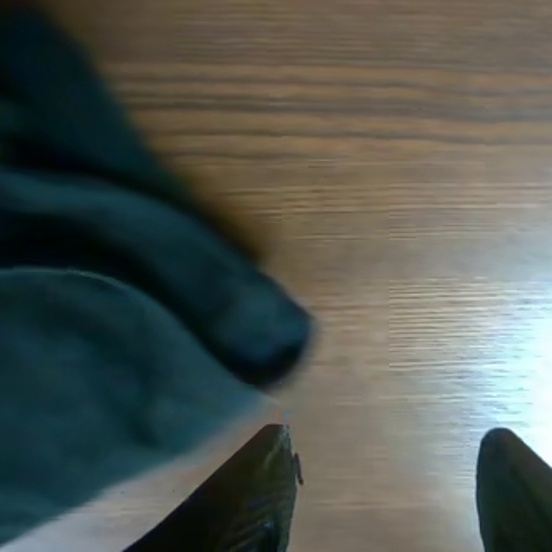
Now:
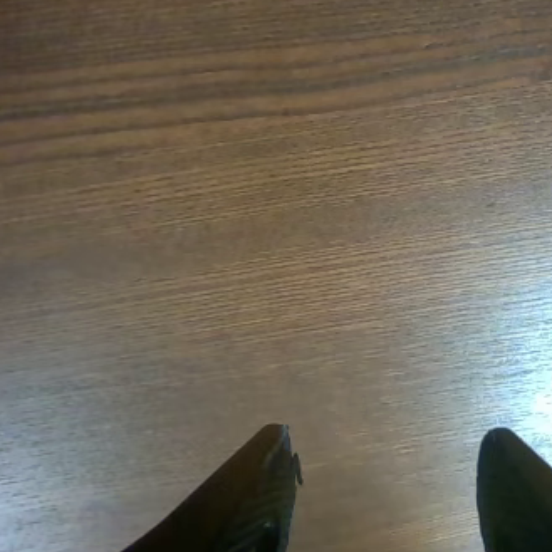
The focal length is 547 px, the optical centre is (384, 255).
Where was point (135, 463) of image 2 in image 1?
hidden
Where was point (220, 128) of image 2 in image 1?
[384, 146]
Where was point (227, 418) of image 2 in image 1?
[331, 444]
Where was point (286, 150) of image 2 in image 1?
[446, 177]
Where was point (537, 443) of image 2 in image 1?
out of view
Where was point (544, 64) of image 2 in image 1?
out of view
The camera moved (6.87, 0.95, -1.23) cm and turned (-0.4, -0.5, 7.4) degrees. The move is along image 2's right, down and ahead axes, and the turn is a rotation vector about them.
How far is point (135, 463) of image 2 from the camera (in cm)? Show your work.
In image 1: hidden, so can't triangulate
Estimated depth ≈ 27.9 cm
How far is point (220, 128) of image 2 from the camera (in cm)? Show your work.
In image 1: (384, 146)
Lens distortion: small
Corrected for the turn = (384, 146) rotated by (0.4, 0.5, -7.4) degrees = (374, 143)
Shift in x = 374 − 220 = 154 px
Pixels from centre = 374 − 384 = -10 px
Depth = (focal length × move right − pixels from centre × move ahead) ÷ shift = (547 × 6.87 − (-10) × (-1.23)) ÷ 154 = (3757.89 − 12.3) ÷ 154 = 3745.59 ÷ 154 = 24.3 cm
